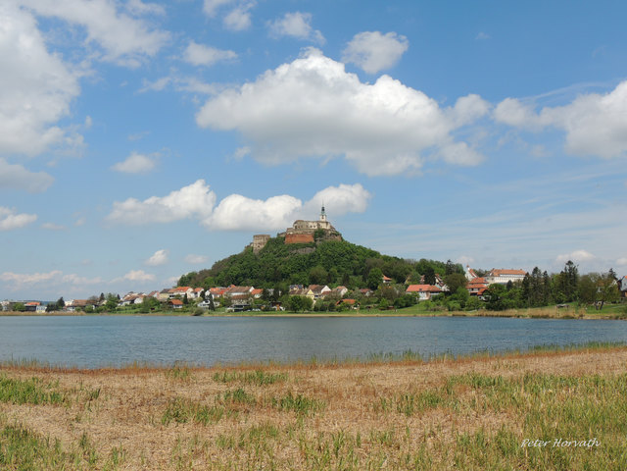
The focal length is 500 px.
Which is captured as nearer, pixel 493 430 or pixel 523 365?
pixel 493 430

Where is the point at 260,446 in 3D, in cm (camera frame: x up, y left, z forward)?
(-456, 115, 1078)

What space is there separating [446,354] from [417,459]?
2020cm

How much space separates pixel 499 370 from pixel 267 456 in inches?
575

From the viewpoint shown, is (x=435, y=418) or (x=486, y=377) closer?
(x=435, y=418)

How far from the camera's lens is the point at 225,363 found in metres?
31.1

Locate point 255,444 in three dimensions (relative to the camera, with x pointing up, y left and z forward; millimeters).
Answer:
(-4544, 1266, 10852)

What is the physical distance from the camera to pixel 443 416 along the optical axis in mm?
13273

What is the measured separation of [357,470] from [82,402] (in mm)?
10286

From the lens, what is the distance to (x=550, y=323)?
242 feet

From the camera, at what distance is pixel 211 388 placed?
18547mm

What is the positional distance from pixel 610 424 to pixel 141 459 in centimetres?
1032

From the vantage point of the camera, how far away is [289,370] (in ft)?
77.9

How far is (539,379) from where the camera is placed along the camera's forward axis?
17.9m

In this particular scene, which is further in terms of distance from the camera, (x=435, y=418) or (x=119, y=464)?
(x=435, y=418)

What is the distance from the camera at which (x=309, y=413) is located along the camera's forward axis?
13883 mm

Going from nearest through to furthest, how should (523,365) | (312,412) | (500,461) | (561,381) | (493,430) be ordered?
(500,461) → (493,430) → (312,412) → (561,381) → (523,365)

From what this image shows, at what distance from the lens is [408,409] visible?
14.0 metres

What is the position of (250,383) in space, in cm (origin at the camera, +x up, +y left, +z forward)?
(-580, 249, 1966)

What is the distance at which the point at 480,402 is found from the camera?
14531mm

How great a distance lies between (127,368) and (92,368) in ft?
14.1

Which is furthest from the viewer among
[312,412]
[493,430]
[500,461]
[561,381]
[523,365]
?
[523,365]

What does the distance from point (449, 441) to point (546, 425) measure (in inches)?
94.9
